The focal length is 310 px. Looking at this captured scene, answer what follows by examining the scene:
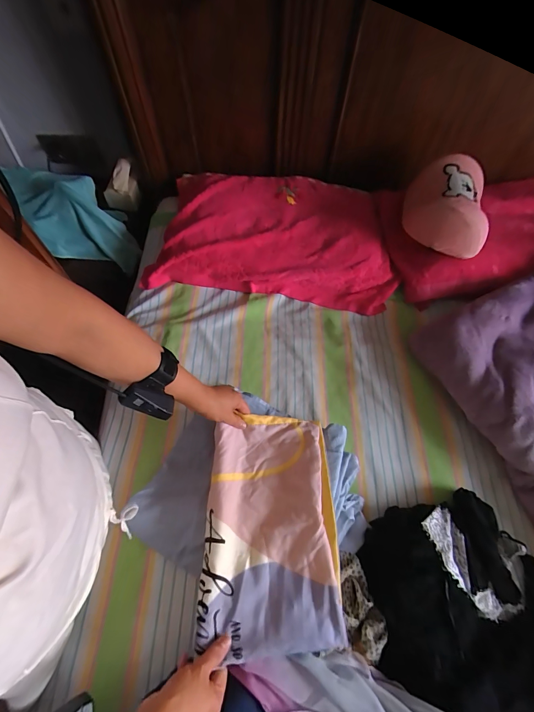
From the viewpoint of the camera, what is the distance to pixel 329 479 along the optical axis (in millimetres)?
564

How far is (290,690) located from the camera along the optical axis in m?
0.443

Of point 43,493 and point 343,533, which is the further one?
point 343,533

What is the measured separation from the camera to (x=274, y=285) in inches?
33.07

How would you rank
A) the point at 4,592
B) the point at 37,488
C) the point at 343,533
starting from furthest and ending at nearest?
1. the point at 343,533
2. the point at 37,488
3. the point at 4,592

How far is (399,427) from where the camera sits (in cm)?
69.0

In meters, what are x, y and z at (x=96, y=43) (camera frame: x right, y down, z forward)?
(-0.381, -0.700, 0.703)

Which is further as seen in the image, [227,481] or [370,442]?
[370,442]

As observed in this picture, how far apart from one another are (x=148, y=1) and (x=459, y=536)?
1.164 meters

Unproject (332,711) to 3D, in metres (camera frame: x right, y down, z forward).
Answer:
(0.089, 0.486, 0.429)

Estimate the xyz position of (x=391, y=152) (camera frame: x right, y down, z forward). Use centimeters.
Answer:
(40.8, -67.0, 103.3)

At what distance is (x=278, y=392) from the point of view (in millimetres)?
730

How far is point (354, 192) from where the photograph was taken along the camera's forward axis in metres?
0.970

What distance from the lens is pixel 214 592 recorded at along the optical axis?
1.525ft

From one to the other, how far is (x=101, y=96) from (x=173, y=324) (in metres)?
0.626

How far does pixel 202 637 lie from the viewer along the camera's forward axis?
0.440 metres

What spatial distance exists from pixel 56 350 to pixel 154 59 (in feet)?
2.678

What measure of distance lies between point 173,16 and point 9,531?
0.852 metres

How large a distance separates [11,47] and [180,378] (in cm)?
103.5

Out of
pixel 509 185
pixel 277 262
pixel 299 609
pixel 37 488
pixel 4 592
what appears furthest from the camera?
pixel 509 185

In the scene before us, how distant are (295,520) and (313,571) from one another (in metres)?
0.075

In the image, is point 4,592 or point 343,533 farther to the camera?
point 343,533

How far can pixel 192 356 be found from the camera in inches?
29.99
